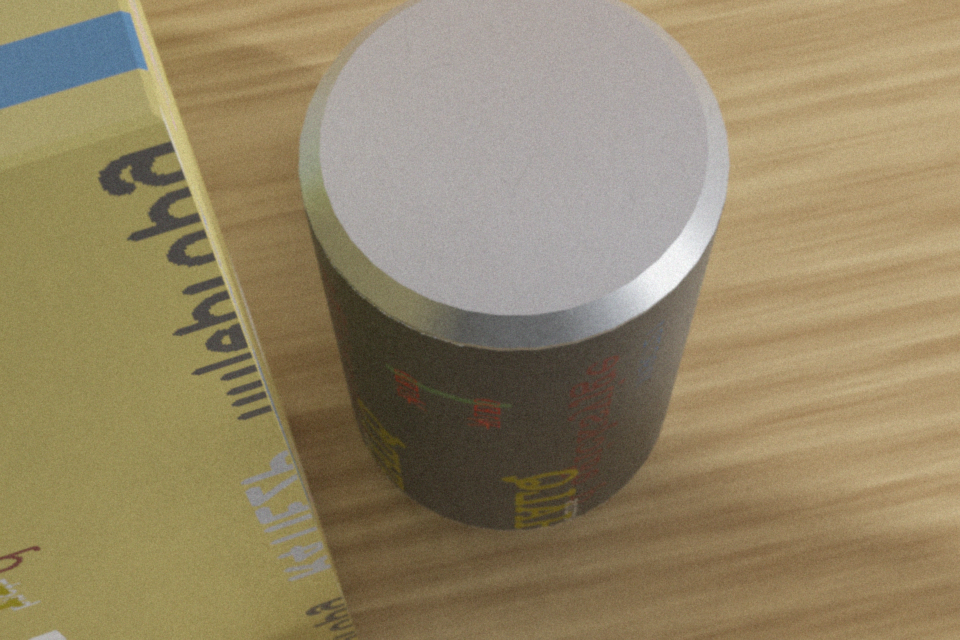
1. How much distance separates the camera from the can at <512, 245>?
The can at <512, 245> sits about 24.9cm away.
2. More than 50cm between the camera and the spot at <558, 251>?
Nope
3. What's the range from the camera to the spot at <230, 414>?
20.1cm or so.
